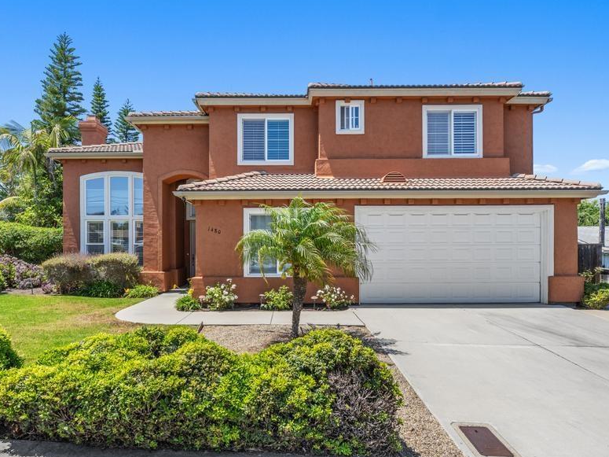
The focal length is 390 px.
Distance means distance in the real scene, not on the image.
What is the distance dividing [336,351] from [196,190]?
733 centimetres

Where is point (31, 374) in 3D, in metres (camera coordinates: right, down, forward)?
(-2.55, 1.36, 3.39)

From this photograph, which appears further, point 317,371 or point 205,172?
point 205,172

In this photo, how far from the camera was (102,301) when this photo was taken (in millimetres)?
11092

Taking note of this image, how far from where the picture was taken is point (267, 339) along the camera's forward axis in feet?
23.1

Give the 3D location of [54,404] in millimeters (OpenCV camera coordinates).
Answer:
(-2209, 1553, 3219)

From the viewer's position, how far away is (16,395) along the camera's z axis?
3236 millimetres

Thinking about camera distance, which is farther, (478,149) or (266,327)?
(478,149)

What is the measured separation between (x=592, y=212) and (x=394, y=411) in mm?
60258

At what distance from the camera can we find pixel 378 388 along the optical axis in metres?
3.72

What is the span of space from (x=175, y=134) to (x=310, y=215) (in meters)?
8.84

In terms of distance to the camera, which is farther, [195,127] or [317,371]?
[195,127]

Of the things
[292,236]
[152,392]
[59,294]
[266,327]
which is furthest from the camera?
[59,294]

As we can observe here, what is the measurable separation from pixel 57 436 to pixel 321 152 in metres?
10.6

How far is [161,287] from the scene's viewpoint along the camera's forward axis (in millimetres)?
13083

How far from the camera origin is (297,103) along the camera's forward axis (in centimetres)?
1290

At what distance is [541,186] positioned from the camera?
10960 millimetres

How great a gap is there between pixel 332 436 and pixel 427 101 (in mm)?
11565

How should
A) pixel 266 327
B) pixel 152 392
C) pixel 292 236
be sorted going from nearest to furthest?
pixel 152 392 < pixel 292 236 < pixel 266 327

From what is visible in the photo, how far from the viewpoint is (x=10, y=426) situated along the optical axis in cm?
341

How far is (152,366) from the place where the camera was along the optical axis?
3501 mm

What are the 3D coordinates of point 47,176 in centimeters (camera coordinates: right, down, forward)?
(-1508, -306, 2168)

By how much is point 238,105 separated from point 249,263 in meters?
5.48
